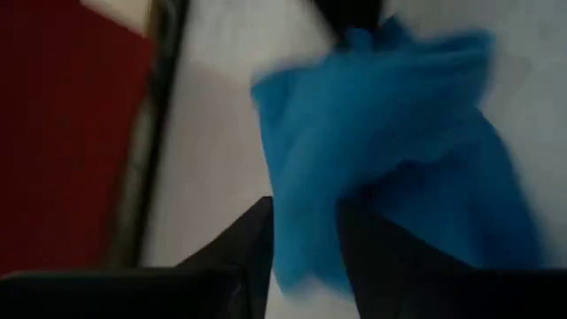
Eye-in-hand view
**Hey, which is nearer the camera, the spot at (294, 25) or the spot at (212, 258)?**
The spot at (212, 258).

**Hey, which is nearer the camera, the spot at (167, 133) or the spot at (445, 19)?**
The spot at (445, 19).

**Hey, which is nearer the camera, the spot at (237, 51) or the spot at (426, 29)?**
The spot at (426, 29).

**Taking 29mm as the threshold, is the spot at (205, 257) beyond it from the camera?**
Yes.

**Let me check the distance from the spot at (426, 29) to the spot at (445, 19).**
12mm.

